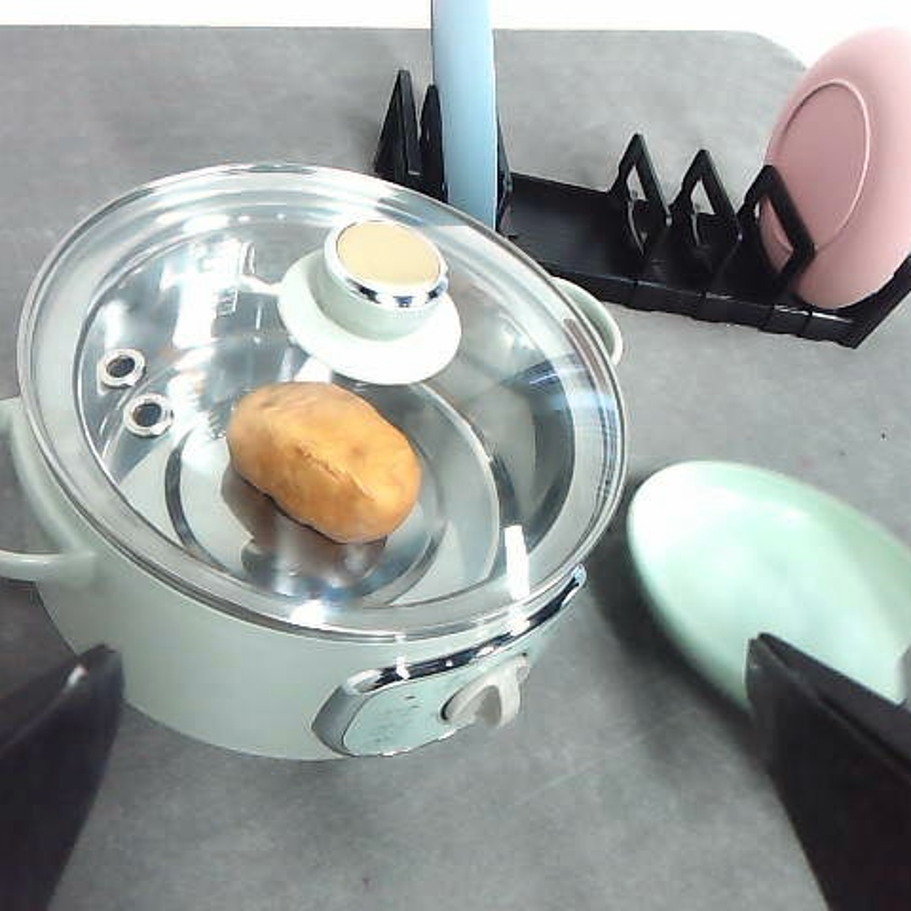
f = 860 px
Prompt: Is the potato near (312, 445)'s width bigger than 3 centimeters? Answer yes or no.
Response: Yes.

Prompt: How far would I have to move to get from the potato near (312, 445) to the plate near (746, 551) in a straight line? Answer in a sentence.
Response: The vector from the potato near (312, 445) to the plate near (746, 551) has a length of 28.1 centimeters.

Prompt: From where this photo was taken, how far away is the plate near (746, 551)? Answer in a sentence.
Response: The camera is separated from the plate near (746, 551) by 51.1 centimeters.

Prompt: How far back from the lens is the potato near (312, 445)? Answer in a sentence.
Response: The picture puts the potato near (312, 445) at a depth of 37.0 centimeters.

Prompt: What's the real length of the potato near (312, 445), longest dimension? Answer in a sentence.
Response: The real-world length of the potato near (312, 445) comes to approximately 9.1 centimeters.

